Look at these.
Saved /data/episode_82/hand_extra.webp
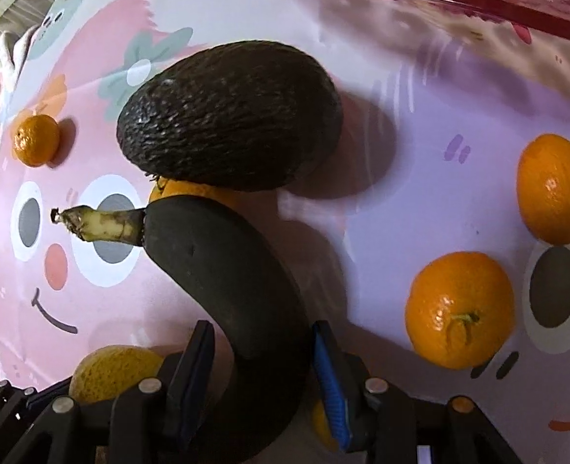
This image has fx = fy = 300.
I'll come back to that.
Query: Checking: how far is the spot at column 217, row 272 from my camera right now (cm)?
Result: 9.2
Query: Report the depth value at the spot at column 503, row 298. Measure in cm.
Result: 8.1
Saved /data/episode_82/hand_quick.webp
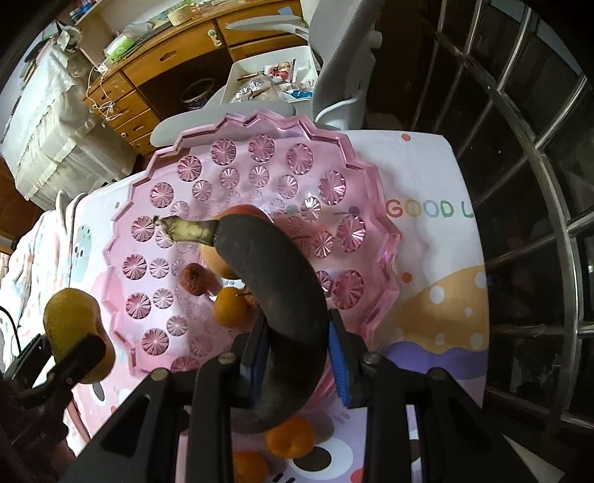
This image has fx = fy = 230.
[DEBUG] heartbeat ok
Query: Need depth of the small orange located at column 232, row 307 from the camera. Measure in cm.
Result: 18.4
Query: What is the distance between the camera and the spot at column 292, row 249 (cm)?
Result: 10.6
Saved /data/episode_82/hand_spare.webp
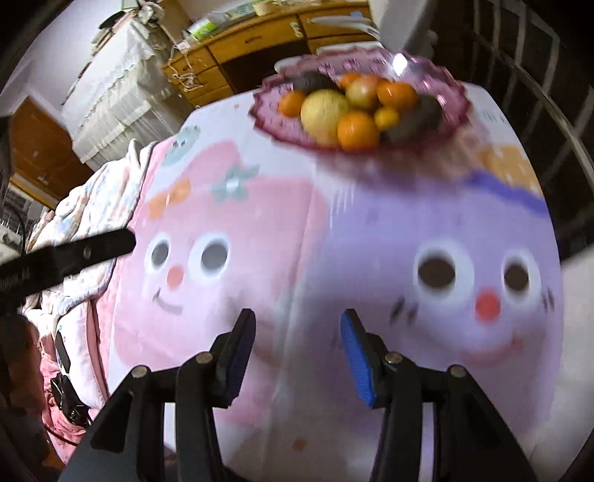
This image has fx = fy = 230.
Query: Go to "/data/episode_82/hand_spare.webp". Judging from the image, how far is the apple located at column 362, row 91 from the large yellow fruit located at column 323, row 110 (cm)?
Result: 7.8
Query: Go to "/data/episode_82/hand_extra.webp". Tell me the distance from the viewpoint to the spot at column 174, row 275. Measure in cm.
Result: 9.3
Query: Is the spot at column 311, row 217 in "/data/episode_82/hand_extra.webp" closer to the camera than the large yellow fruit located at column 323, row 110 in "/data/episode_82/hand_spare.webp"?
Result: Yes.
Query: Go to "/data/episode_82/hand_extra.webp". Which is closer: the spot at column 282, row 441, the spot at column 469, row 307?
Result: spot at column 469, row 307
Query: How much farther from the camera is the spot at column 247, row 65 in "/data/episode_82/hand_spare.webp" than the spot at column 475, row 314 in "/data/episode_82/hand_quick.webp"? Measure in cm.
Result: 88.9
